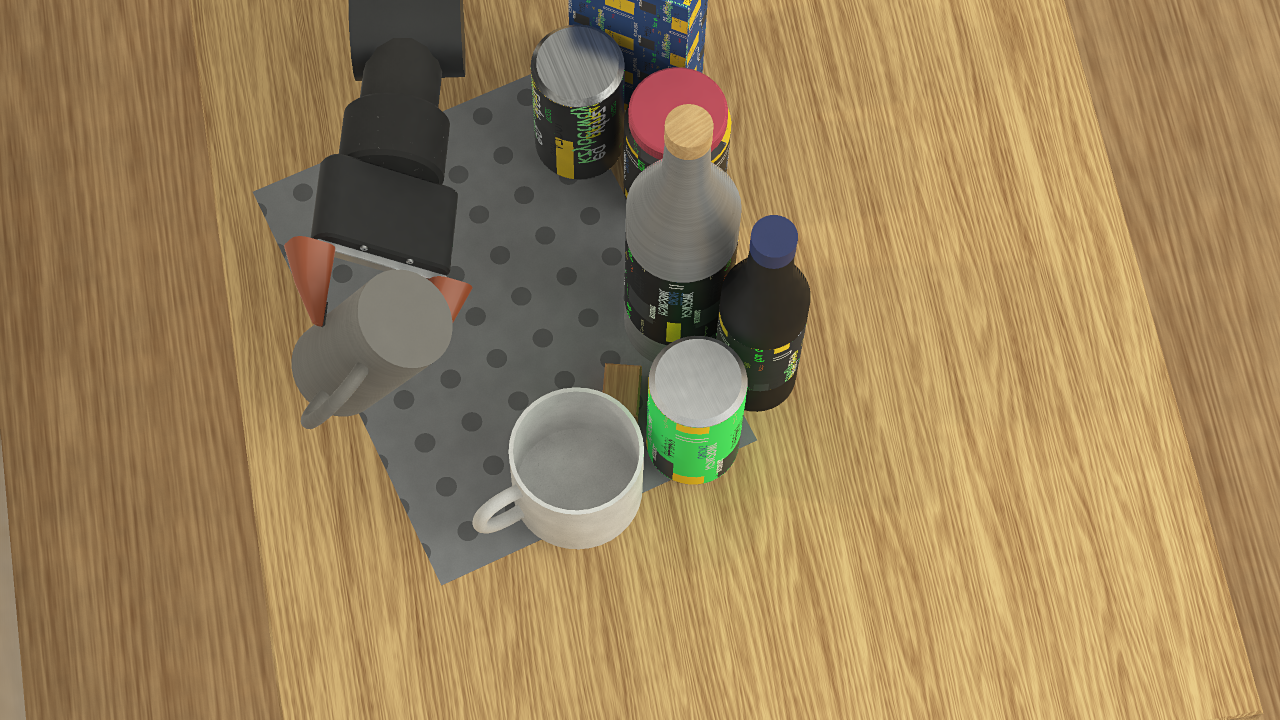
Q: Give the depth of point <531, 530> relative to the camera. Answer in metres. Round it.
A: It's roughly 1.7 metres from the lens.
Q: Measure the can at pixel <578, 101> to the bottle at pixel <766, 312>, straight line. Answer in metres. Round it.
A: I get 0.2 metres.
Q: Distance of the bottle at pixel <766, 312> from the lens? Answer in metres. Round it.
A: I'd say 1.6 metres.
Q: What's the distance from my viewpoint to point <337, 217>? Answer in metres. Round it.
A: Its depth is about 1.7 metres.
